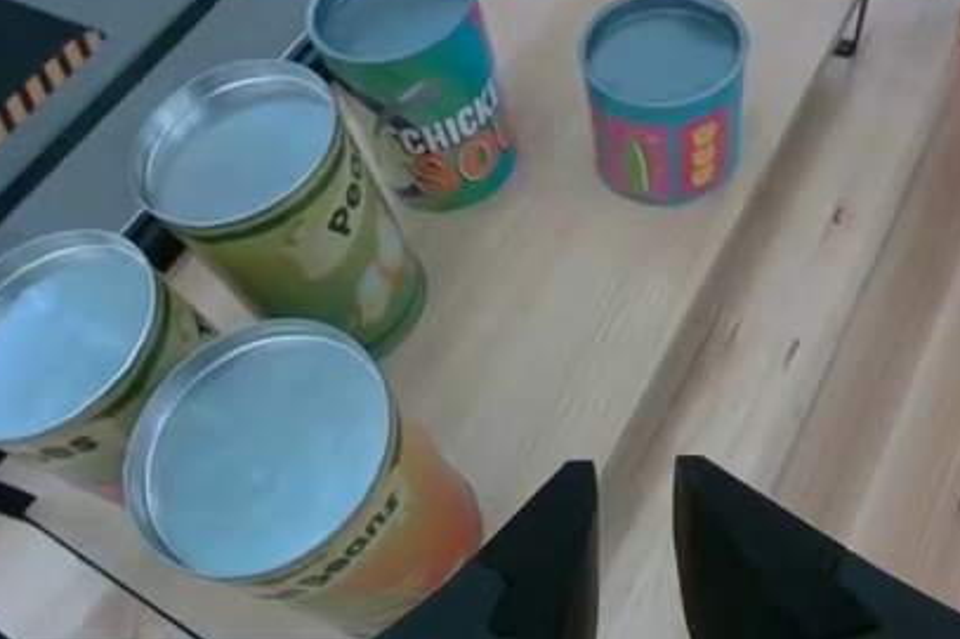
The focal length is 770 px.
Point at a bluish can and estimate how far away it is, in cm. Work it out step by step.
Pixel: (666, 36)
Opposite edges: (588, 95), (741, 95)
Span in pixels = 741 - 588 = 153 px
Actual span: about 5.8 cm
Depth = focal length * actual span / span in pixels = 770 * 5.8 / 153 = 29.2 cm
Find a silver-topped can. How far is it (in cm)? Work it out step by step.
Pixel: (69, 328)
Opposite edges: (6, 450), (124, 238)
Span in pixels = sqrt((124 - 6)^2 + (450 - 238)^2) = 243 px
Actual span: about 6.8 cm
Depth = focal length * actual span / span in pixels = 770 * 6.8 / 243 = 21.5 cm
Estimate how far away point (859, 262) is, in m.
0.352
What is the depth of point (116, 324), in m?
0.215
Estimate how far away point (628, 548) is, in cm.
30.5
